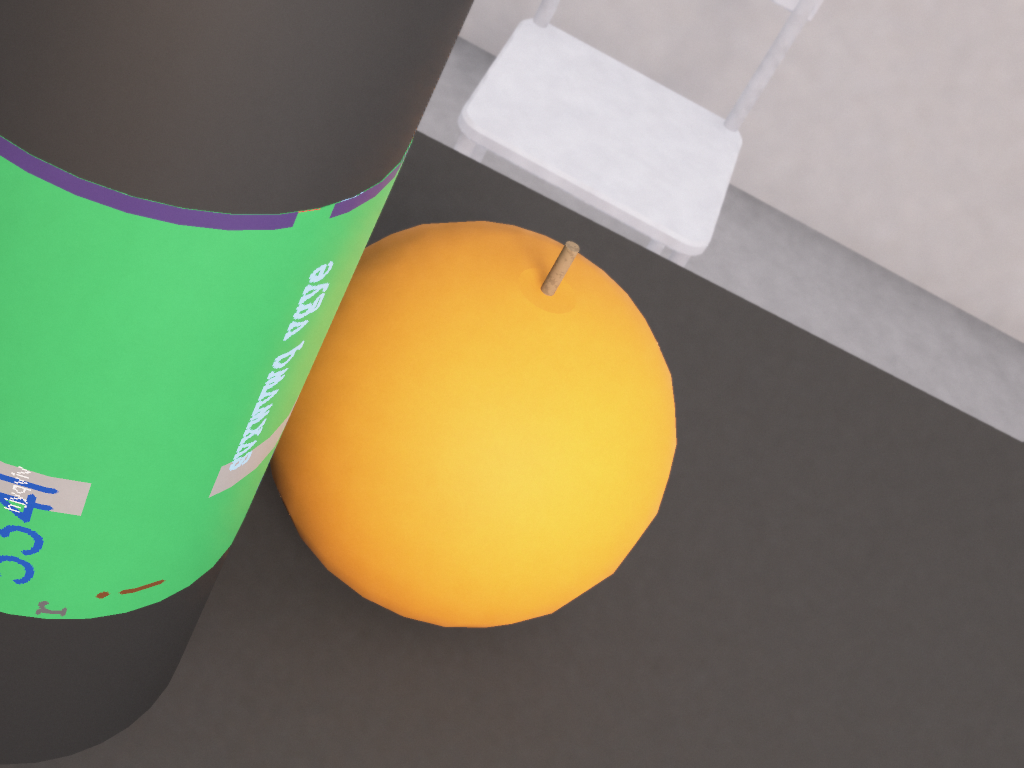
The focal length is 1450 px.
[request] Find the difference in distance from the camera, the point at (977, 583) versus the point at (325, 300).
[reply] 17.1 cm more distance.
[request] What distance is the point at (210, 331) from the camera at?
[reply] Its depth is about 16.3 cm.
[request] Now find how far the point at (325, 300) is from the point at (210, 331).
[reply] It's about 1.7 cm.
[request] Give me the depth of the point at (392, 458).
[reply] It's about 23.0 cm away.
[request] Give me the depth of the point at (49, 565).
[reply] It's roughly 18.8 cm from the lens.
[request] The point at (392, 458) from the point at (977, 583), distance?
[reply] Around 17.8 cm.
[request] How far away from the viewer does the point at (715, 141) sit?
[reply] I'd say 250.1 cm.
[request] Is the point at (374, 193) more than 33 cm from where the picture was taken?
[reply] No
